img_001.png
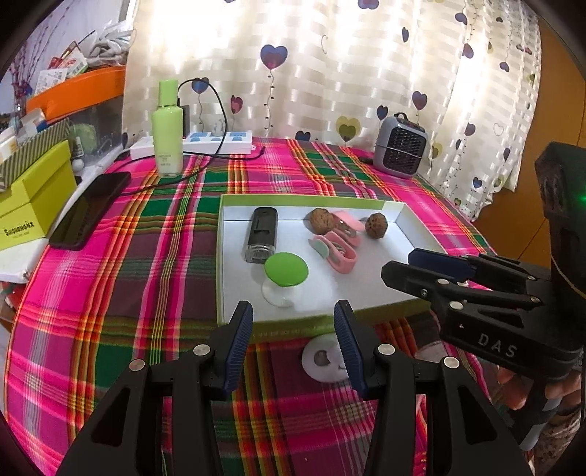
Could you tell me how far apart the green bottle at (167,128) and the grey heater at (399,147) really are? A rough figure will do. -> 0.44m or so.
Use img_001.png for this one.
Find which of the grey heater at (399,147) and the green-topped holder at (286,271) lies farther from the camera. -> The grey heater.
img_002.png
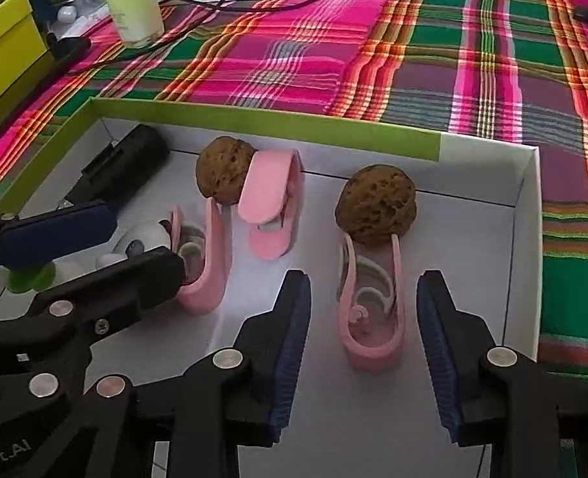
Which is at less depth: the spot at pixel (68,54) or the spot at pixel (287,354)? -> I'd say the spot at pixel (287,354).
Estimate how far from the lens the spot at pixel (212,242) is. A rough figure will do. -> 0.15m from the camera.
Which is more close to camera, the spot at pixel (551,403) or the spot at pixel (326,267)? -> The spot at pixel (551,403) is closer to the camera.
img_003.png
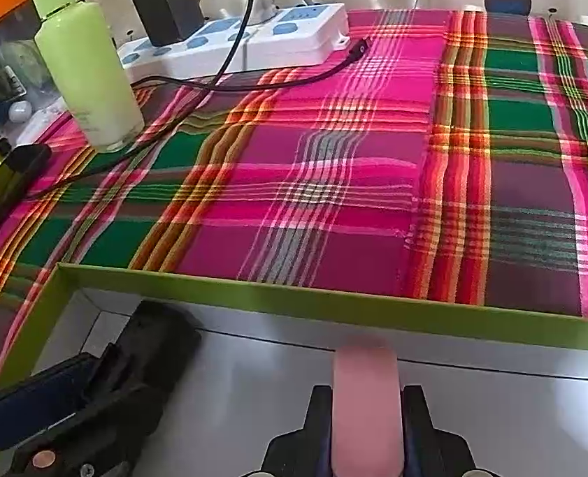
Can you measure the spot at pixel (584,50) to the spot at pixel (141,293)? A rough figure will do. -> ~0.33m
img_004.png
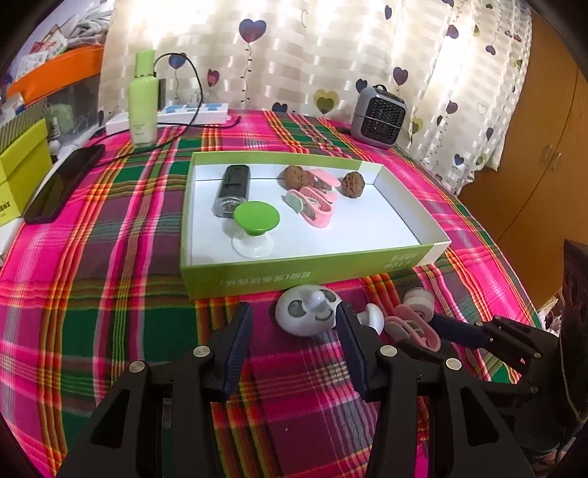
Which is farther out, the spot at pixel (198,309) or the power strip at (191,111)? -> That would be the power strip at (191,111).
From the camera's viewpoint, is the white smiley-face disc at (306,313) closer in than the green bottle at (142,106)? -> yes
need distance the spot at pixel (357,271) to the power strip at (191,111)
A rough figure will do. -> Approximately 0.39m.
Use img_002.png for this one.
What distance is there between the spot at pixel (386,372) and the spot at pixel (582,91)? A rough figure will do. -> approx 0.20m
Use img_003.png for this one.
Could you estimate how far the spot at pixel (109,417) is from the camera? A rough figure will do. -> Somewhere near 0.11m.
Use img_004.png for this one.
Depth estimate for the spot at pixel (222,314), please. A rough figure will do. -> 0.14m or so.
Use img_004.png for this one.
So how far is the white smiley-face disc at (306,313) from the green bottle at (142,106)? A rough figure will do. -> That's roughly 0.34m.
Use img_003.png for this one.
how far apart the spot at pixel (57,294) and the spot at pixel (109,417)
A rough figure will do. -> The distance is about 0.07m.
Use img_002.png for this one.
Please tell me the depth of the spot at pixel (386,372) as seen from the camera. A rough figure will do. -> It's 0.13m away.
